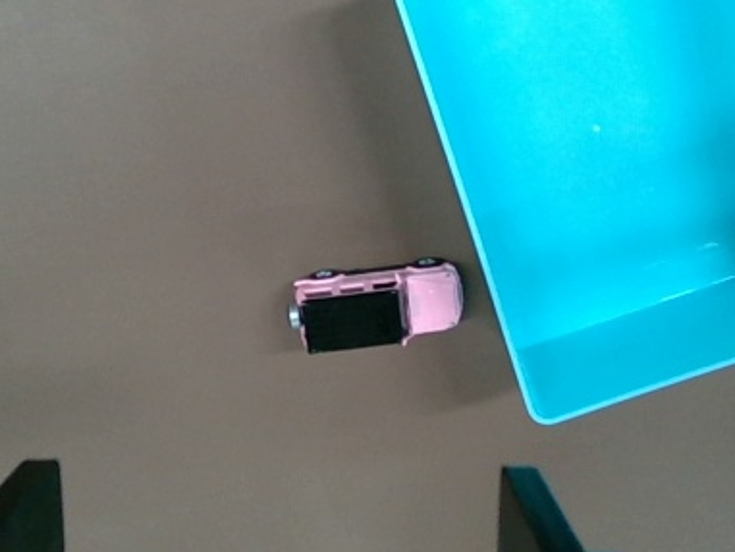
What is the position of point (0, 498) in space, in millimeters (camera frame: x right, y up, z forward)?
(-65, -39, 132)

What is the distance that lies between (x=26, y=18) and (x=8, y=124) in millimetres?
80

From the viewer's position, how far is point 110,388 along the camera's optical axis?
1.997 ft

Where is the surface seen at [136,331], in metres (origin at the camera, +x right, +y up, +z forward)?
(-0.185, -0.044, 0.595)

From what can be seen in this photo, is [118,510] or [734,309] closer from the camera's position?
[734,309]

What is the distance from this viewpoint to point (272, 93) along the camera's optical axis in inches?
21.46

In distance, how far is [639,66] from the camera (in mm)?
549

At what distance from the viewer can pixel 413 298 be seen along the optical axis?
563 millimetres

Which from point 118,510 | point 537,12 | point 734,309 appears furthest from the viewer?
point 118,510

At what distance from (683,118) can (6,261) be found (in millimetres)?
532

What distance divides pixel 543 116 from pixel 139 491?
1.472 ft

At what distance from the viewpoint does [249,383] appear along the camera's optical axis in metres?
0.613

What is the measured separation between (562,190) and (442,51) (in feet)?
0.462

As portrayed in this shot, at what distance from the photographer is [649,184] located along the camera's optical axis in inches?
22.66

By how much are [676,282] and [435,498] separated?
0.874 feet

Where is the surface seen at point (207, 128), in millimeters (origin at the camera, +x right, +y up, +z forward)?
(-121, 111, 550)

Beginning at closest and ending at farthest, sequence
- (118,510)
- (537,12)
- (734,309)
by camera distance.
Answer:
(537,12)
(734,309)
(118,510)

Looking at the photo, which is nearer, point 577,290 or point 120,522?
point 577,290

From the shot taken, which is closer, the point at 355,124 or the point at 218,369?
the point at 355,124

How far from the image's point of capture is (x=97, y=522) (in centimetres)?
64.4

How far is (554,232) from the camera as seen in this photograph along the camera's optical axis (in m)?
0.585

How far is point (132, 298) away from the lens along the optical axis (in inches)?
23.10

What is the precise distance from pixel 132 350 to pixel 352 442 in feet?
0.641
